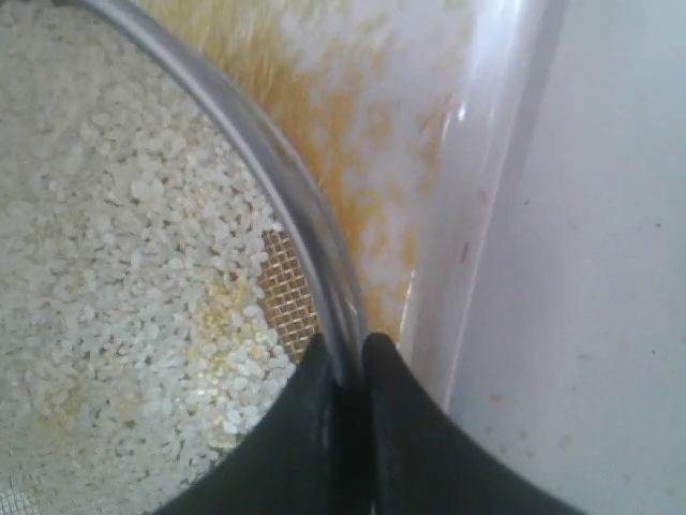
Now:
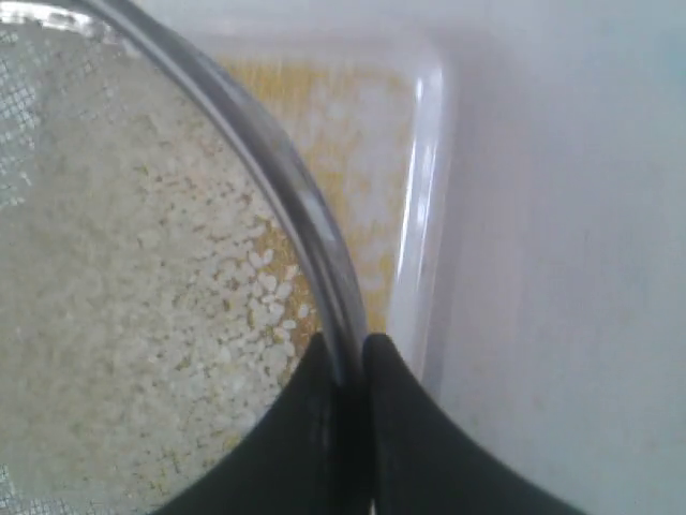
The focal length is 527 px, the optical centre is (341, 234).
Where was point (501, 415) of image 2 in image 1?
[522, 443]
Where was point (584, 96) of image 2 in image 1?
[672, 45]
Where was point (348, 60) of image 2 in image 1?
out of view
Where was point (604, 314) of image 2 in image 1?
[666, 327]
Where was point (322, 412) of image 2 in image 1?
on the gripper
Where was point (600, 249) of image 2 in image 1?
[671, 245]
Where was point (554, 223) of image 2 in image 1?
[616, 209]
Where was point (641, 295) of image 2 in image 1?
out of view
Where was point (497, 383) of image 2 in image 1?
[522, 404]
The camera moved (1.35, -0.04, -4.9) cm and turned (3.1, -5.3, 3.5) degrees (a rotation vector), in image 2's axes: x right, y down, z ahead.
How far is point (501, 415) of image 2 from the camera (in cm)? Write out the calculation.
In image 1: (522, 443)
Lens distortion: small
Corrected for the turn = (522, 443) rotated by (-3.1, 5.3, -3.5) degrees = (598, 472)
Parallax in x = 598 - 501 = 97 px
Pixels from centre = 598 - 341 = 257 px
Depth = (focal length * move right - pixels from centre * move ahead) / parallax = (527 * 1.35 - 257 * (-4.9)) / 97 = (711.45 - (-1259.3)) / 97 = 1970.75 / 97 = 20.3 cm
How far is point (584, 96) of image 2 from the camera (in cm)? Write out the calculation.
In image 1: (672, 45)
Lens distortion: small
Corrected for the turn = (672, 45) rotated by (-3.1, 5.3, -3.5) degrees = (725, 44)
Parallax in x = 725 - 584 = 141 px
Pixels from centre = 725 - 341 = 384 px
Depth = (focal length * move right - pixels from centre * move ahead) / parallax = (527 * 1.35 - 384 * (-4.9)) / 141 = (711.45 - (-1881.6)) / 141 = 2593.05 / 141 = 18.4 cm
